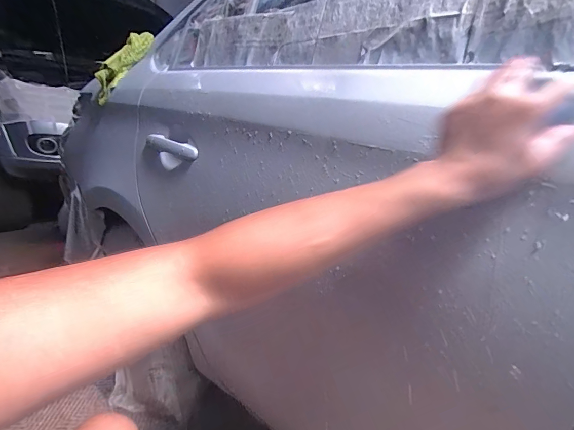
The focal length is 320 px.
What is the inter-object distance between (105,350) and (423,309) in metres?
0.360

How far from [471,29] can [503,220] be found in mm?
256

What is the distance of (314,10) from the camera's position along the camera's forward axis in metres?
0.591

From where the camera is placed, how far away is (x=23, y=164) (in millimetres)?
1889

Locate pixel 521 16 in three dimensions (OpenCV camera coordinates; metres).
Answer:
(0.277, -0.235, 0.382)

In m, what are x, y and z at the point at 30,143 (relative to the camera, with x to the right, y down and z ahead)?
(-1.413, -0.395, 1.780)

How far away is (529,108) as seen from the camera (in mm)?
260

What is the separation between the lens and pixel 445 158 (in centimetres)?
29.6

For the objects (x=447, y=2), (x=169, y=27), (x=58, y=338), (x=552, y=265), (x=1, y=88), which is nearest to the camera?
(x=58, y=338)

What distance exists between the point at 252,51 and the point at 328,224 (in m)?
0.538

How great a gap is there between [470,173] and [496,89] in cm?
8.2

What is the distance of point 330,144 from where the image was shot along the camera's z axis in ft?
1.584

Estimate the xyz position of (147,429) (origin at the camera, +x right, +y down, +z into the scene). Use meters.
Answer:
(-0.417, 0.642, 0.964)

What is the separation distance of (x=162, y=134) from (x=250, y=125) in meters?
0.307

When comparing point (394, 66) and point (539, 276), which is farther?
point (394, 66)

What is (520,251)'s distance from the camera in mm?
341

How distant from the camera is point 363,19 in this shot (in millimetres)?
522

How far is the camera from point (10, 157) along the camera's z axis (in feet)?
6.045

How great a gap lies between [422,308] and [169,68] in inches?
33.60

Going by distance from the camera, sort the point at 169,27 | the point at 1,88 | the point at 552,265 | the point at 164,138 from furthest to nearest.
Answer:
the point at 1,88
the point at 169,27
the point at 164,138
the point at 552,265

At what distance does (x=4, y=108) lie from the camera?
69.73 inches

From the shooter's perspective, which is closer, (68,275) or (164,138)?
(68,275)

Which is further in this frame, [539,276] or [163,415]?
[163,415]
